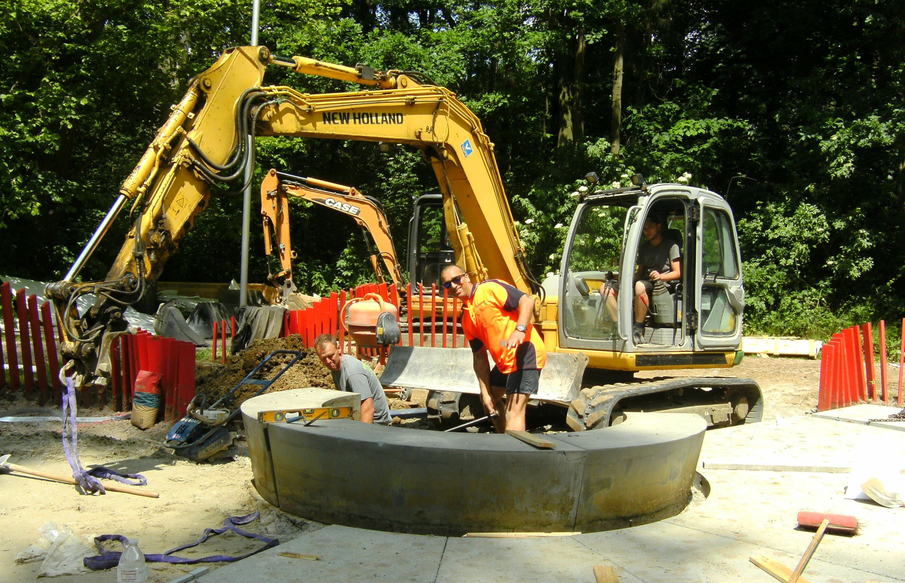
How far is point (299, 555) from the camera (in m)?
3.684
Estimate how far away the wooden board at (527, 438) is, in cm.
434.4
